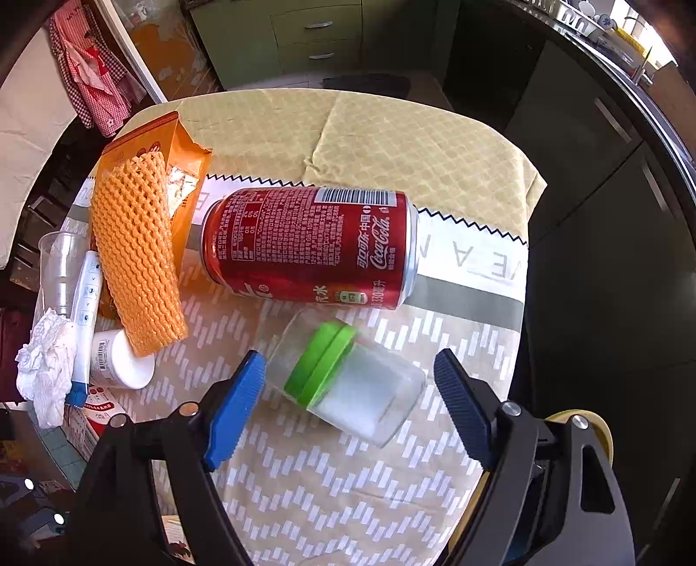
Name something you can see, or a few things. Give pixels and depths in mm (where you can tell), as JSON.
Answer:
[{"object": "red cola can", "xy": [309, 248], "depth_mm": 120}, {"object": "orange bag", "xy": [187, 148]}, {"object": "green band", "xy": [319, 363]}, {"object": "clear plastic cup", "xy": [61, 266]}]

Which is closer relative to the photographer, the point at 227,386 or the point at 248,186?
the point at 227,386

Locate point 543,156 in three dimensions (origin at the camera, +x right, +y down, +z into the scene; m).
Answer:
(0.565, -0.384, 0.540)

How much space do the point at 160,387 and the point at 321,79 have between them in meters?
1.73

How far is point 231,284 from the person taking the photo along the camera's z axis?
0.14m

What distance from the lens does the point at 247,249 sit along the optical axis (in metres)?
0.12

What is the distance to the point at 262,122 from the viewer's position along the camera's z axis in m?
0.22

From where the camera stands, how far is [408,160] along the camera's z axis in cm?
19.8

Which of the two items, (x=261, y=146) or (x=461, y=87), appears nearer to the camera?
(x=261, y=146)

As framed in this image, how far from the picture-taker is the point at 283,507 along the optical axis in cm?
13.2

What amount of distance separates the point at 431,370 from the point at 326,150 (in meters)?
0.19

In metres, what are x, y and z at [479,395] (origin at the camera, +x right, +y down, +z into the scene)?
(0.047, 0.037, 0.081)

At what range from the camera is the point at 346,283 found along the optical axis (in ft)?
0.41

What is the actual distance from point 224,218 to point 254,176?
0.322 feet

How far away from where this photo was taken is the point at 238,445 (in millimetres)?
146

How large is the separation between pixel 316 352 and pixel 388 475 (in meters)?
0.10

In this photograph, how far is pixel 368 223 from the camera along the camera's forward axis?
117 mm

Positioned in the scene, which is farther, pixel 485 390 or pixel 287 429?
pixel 287 429
